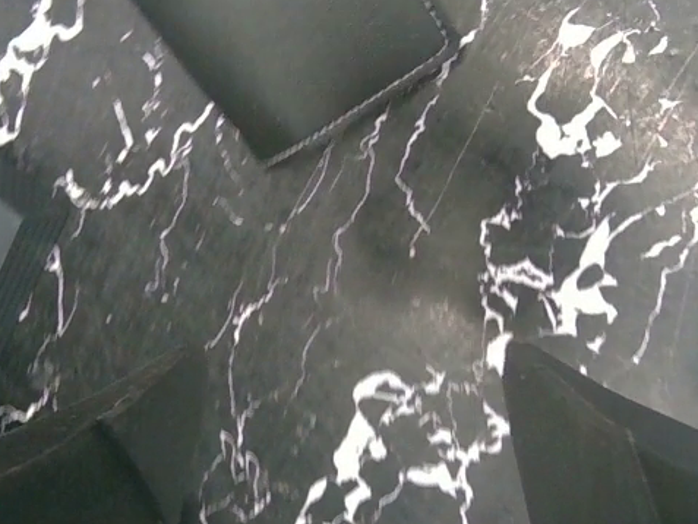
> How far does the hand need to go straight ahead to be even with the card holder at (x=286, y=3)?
About 3.8 in, forward only.
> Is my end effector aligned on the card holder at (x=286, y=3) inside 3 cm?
no
